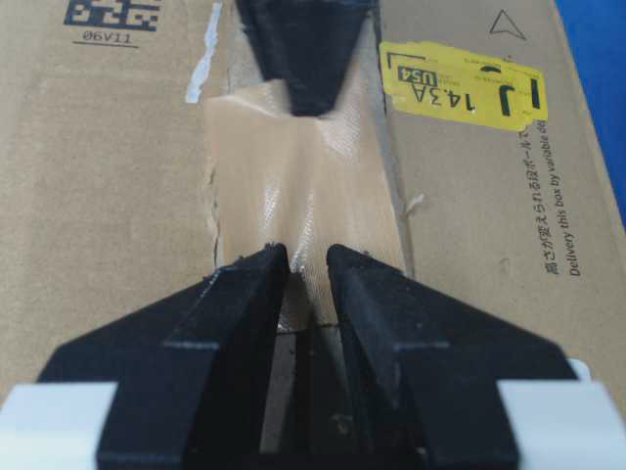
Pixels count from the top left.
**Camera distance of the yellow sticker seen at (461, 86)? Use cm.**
Approx. 22.0 cm

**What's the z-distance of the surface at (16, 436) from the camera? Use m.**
Approx. 0.079 m

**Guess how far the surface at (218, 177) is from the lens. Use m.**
Approx. 0.186 m

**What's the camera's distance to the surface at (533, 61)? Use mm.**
Approx. 235 mm

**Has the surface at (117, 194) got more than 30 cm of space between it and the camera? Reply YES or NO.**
NO

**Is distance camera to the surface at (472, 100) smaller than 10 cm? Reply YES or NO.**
NO

